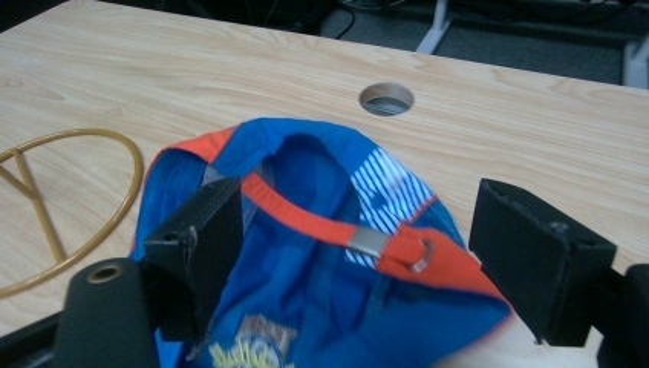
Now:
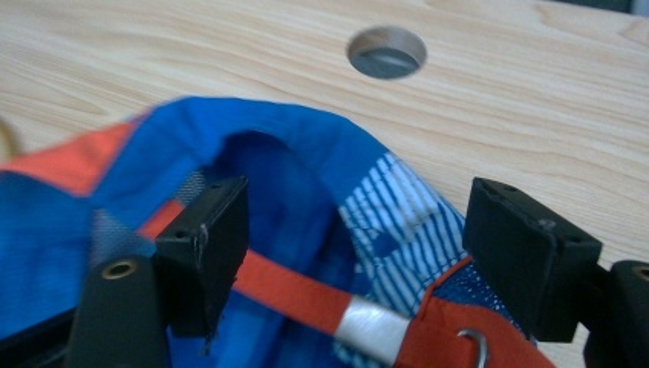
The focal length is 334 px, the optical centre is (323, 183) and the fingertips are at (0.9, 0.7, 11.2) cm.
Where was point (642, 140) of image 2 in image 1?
[559, 153]
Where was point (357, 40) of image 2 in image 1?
[367, 92]
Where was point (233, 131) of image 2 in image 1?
[290, 133]
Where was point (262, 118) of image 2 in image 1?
[306, 128]
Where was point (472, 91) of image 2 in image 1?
[444, 123]
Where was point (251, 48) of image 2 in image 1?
[293, 96]
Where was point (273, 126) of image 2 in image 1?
[313, 131]
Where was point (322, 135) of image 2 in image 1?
[341, 138]
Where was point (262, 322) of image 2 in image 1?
[300, 249]
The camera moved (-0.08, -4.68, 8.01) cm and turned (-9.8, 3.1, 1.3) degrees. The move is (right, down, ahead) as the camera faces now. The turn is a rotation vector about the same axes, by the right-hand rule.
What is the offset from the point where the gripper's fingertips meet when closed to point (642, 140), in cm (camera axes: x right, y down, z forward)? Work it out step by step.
Match in image 1: (559, 153)
Lens distortion: small
Corrected for the turn = (559, 153) rotated by (9.8, -3.1, -1.3) degrees = (538, 91)
Parallax in x = 538 − 642 = -104 px
Pixels from centre = 538 − 323 = 215 px
Depth = (focal length × move right − pixels from centre × move ahead) / parallax = (334 × (-0.08) − 215 × 8.01) / (-104) = (-26.72 − 1722.15) / (-104) = -1748.87 / (-104) = 16.8 cm
Right of the camera ≈ 16.2 cm
Down from the camera ≈ -2.2 cm
Offset = (right, down, depth) − fingertips = (16.2, -2.2, 16.8) − (0.9, 0.7, 11.2) = (15.3, -2.9, 5.6) cm
Between the fingers? no
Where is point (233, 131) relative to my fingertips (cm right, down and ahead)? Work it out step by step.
Match in image 1: (290, 133)
Lens distortion: small
Corrected for the turn = (290, 133) rotated by (9.8, -3.1, -1.3) degrees = (268, 73)
Parallax in y = 73 − 131 = -58 px
Pixels from centre = 73 − 183 = -110 px
Depth = (focal length × move down − pixels from centre × move ahead) / parallax = (334 × (-4.68) − (-110) × 8.01) / (-58) = (-1563.12 − (-881.1)) / (-58) = -682.02 / (-58) = 11.8 cm
Right of the camera = (x − centre x) × depth / focal length = (233 − 323) × 11.8 / 334 = -3.2 cm
Down from the camera = (y − centre y) × depth / focal length = (131 − 183) × 11.8 / 334 = -1.8 cm
Offset = (right, down, depth) − fingertips = (-3.2, -1.8, 11.8) − (0.9, 0.7, 11.2) = (-4.1, -2.5, 0.6) cm
Between the fingers? no
